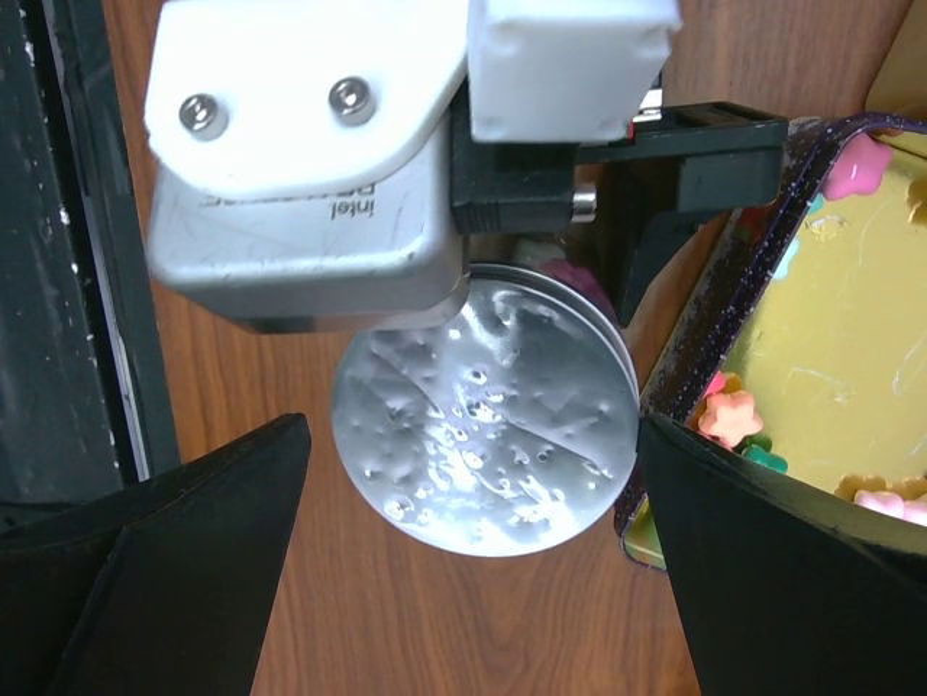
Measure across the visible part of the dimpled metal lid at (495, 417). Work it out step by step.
True size ~ 8.4 cm
Edge pixels: (364, 495), (621, 344)
Size in the image = sqrt((621 - 364)**2 + (495 - 344)**2) = 298 px
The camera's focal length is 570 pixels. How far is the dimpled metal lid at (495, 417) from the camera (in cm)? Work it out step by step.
Distance = focal length * true size / size in the image = 570 * 8.4 / 298 = 16.1 cm
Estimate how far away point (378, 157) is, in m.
0.069
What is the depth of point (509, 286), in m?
0.141
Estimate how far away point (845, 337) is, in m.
0.227
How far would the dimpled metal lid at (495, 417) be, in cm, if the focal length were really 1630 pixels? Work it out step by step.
Distance = focal length * true size / size in the image = 1630 * 8.4 / 298 = 45.9 cm
